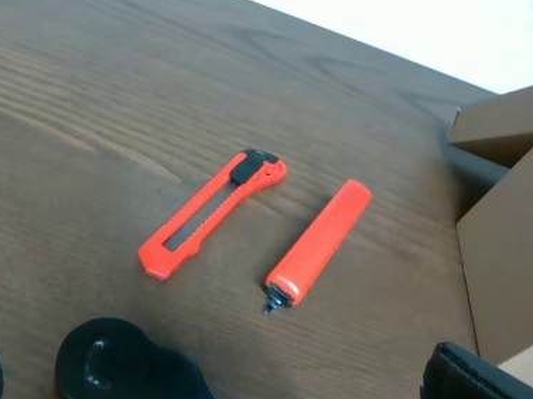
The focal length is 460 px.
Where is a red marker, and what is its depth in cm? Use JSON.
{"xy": [286, 286], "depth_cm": 25.2}
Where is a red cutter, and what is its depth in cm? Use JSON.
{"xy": [255, 171], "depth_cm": 32.5}
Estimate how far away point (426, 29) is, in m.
0.56
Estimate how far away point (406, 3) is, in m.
0.54
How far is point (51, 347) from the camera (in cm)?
22.1
